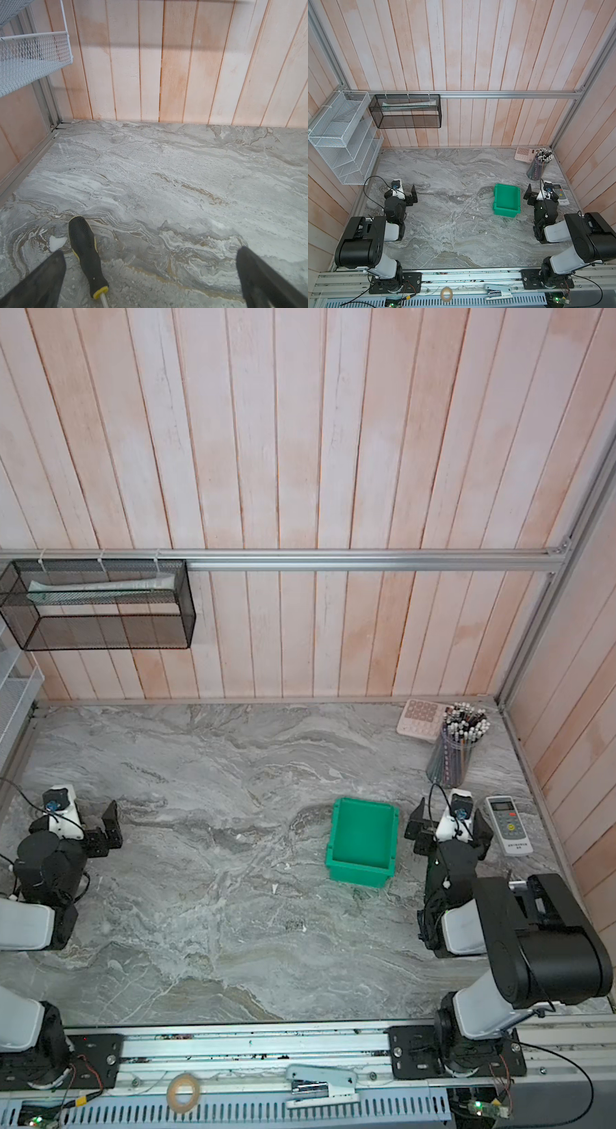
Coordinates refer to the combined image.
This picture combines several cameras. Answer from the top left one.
What is the separation between the fingertips and the screwdriver at pixel (86, 256)? (Unit: centimetres)
11.5

